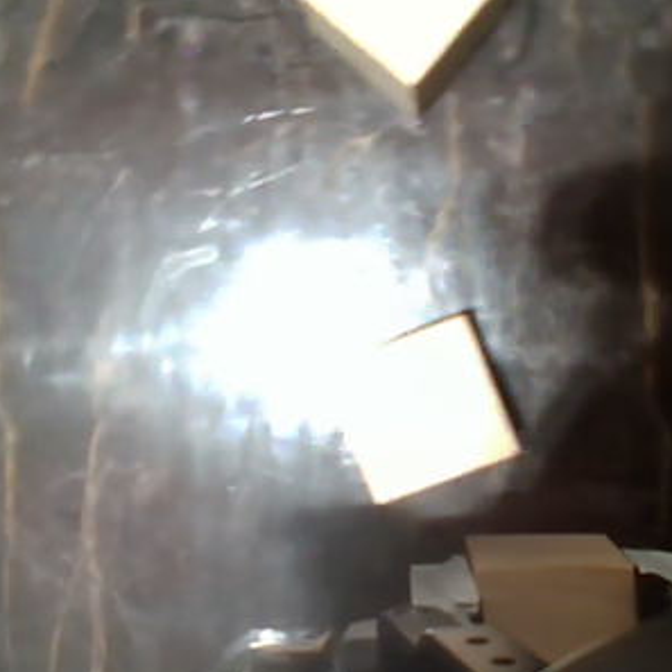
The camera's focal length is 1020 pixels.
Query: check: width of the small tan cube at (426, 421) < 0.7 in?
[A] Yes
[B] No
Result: B
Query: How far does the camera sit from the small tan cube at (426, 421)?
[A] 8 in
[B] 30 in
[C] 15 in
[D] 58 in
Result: A
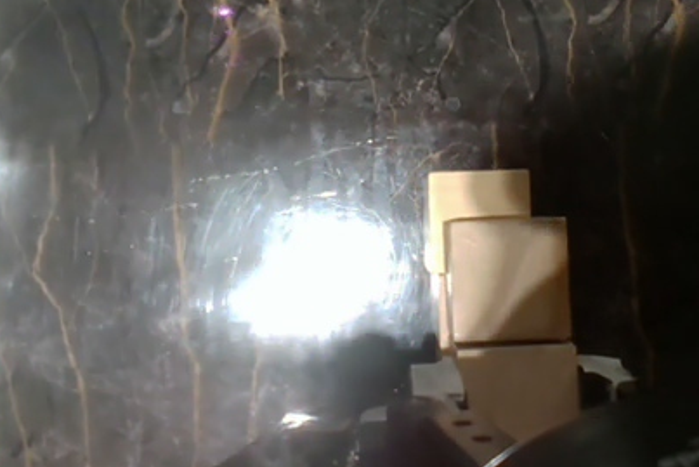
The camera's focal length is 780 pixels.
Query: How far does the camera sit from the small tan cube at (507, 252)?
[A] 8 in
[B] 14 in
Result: A
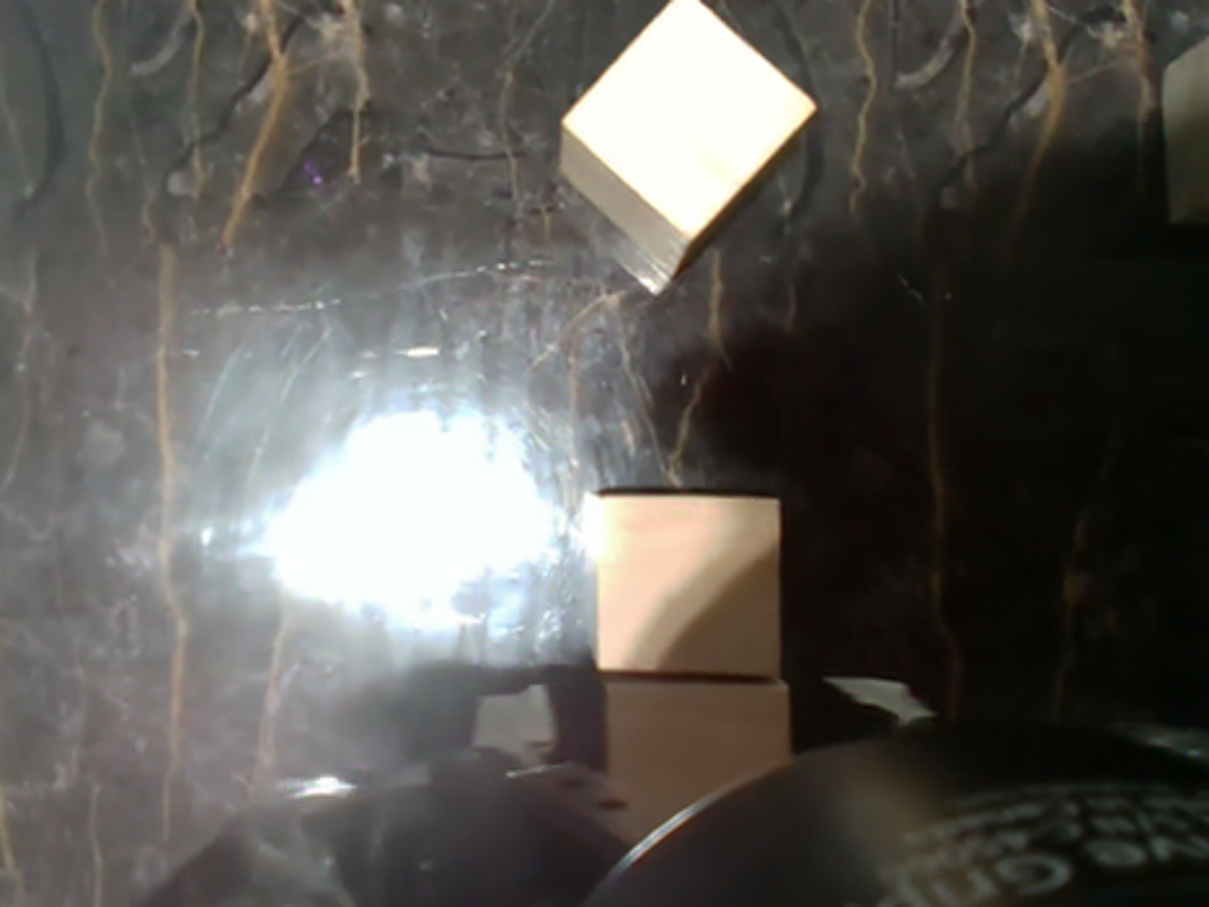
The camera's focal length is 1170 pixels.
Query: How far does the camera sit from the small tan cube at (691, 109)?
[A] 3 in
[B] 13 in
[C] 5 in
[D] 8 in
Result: D
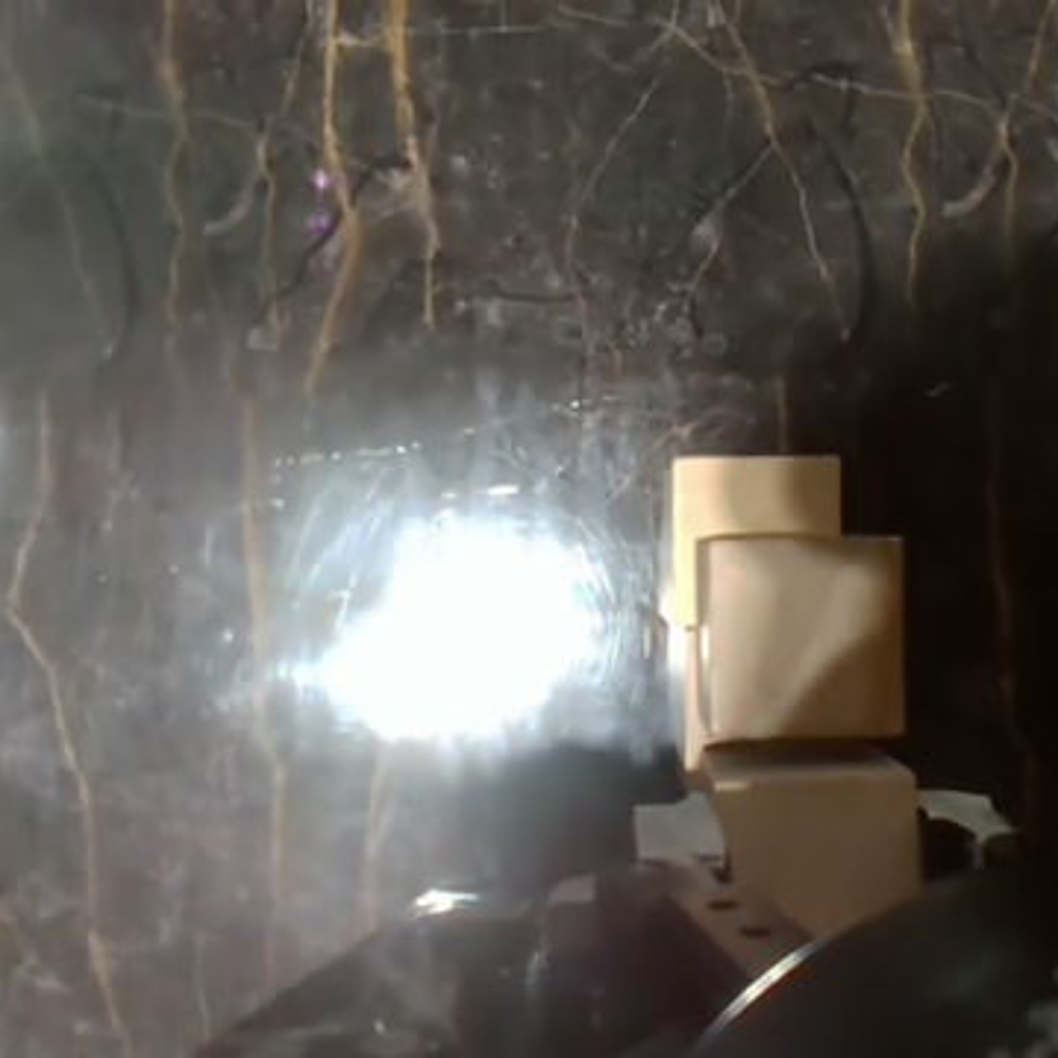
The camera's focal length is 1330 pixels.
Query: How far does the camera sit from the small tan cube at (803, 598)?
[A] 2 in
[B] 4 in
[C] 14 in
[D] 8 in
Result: D
